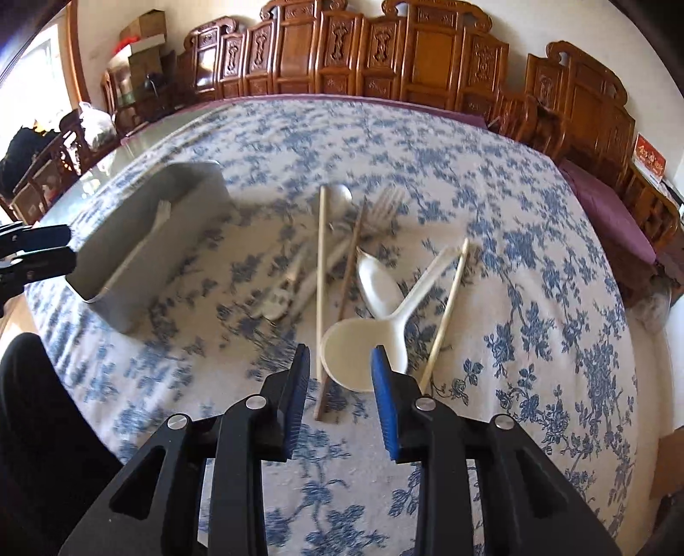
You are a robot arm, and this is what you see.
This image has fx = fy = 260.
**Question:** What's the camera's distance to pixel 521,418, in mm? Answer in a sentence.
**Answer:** The z-distance from the camera to pixel 521,418 is 145 millimetres.

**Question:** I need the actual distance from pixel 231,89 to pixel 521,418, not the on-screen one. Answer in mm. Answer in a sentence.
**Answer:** From pixel 231,89 to pixel 521,418 it is 1900 millimetres.

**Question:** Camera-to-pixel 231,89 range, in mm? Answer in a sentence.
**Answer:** Pixel 231,89 is at a depth of 1199 millimetres.

